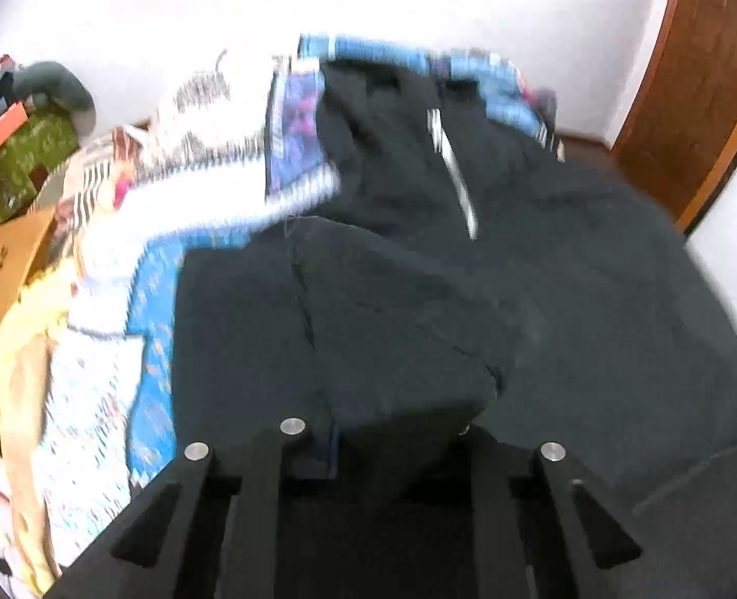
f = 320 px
I need the actual distance from the jacket at [556, 289] to the spot at [529, 97], not the on-screen one. 63.5 cm.
What's the distance from my viewpoint to the jacket at [556, 289]? 19.8 cm.
Please report the distance between the lens and the spot at [159, 210]. 32.3 cm.
the depth at the spot at [603, 383]? 14.9 cm.
Please identify which of the spot at [529, 97] and the spot at [422, 148] is nearest the camera. The spot at [422, 148].
Who is nearer to the camera, the spot at [182, 295] or the spot at [568, 290]? The spot at [568, 290].
